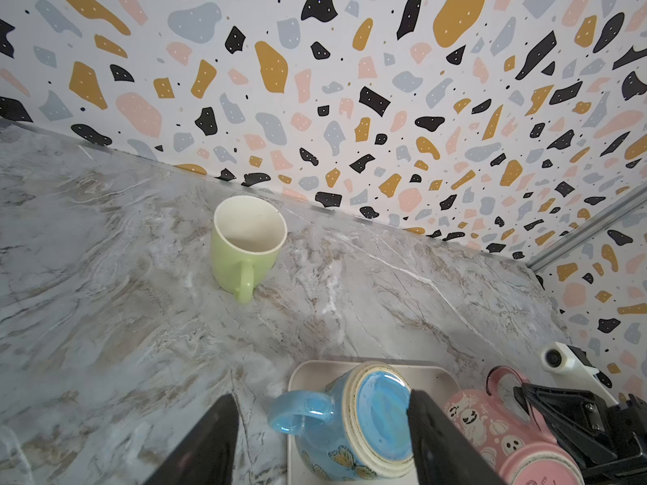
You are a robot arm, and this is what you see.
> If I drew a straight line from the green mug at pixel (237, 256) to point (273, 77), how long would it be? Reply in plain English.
Around 26.0 cm, point to point.
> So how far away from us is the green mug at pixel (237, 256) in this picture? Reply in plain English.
The green mug at pixel (237, 256) sits about 28.9 cm away.
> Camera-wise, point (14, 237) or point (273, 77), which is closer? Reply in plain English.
Point (14, 237) is nearer the lens.
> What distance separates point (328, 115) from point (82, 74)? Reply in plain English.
Roughly 33.6 cm in a straight line.
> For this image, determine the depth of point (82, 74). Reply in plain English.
That's 37.5 cm.
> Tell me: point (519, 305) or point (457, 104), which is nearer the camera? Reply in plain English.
It looks like point (457, 104) is nearer.
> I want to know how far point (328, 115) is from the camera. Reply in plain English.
Maybe 44.8 cm.
